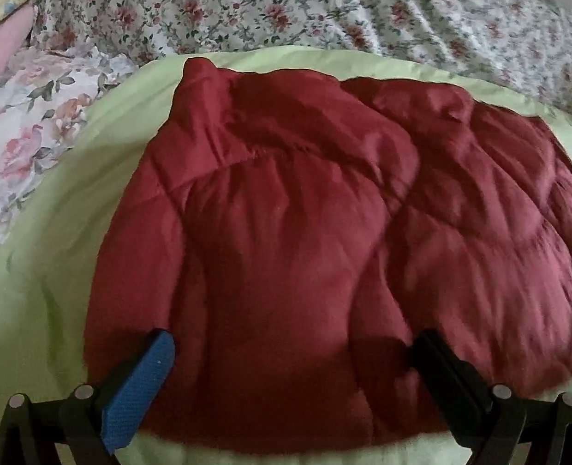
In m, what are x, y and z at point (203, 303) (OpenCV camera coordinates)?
(-0.037, 0.031, 0.120)

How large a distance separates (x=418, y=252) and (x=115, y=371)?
140 millimetres

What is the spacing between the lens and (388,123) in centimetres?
19.6

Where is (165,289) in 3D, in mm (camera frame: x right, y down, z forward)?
(-58, 26, 125)

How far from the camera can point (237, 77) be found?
23.2 centimetres

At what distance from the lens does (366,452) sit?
5.67 inches

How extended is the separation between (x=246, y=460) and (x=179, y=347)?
107 mm

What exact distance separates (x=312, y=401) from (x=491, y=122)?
276 mm

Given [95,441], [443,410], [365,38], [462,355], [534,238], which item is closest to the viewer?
[95,441]

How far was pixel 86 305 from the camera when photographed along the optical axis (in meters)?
0.198

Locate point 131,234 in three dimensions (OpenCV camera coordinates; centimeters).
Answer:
(-8.5, 0.0, 14.0)

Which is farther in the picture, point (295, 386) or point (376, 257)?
point (376, 257)

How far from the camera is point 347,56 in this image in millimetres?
419

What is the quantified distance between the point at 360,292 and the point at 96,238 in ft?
0.842

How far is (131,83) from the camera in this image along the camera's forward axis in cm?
38.6

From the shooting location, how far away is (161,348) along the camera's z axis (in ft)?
0.312

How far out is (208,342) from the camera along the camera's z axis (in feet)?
0.364

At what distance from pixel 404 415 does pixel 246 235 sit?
111 mm

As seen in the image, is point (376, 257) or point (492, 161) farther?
point (492, 161)

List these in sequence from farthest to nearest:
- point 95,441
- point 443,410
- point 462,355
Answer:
1. point 462,355
2. point 443,410
3. point 95,441

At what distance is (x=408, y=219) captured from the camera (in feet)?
0.477

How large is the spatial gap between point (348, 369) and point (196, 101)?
199 millimetres

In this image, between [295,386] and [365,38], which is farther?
[365,38]
